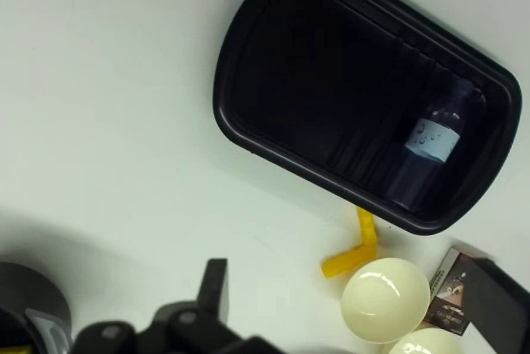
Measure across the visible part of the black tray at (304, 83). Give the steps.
Physical size ~ 25.3 cm
Edges: (229, 27), (502, 165)
Apparent size = sqrt((502 - 229)**2 + (165 - 27)**2) = 306 px
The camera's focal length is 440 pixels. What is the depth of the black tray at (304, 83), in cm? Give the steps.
Depth = focal length * physical size / apparent size = 440 * 25.3 / 306 = 36.4 cm
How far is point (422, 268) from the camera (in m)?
0.42
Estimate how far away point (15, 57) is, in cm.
33.6
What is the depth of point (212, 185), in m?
0.38
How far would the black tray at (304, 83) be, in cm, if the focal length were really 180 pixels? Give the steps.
Depth = focal length * physical size / apparent size = 180 * 25.3 / 306 = 14.9 cm
